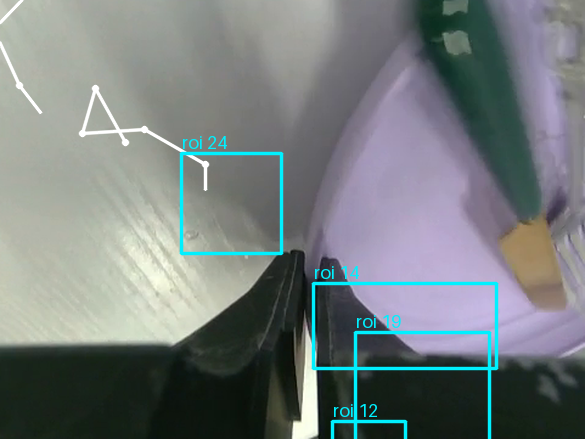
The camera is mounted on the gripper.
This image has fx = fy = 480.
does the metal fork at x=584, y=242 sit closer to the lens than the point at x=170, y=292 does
No
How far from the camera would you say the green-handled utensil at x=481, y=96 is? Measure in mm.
Approximately 127 mm
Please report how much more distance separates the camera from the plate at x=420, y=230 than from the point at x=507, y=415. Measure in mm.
Approximately 140 mm
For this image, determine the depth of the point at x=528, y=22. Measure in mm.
Approximately 129 mm
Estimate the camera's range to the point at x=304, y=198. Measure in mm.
Approximately 145 mm
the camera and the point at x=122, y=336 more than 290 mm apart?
No
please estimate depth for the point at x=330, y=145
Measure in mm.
Approximately 136 mm
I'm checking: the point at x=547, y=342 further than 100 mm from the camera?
Yes
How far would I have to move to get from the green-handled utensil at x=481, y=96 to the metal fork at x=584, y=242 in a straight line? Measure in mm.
Approximately 117 mm
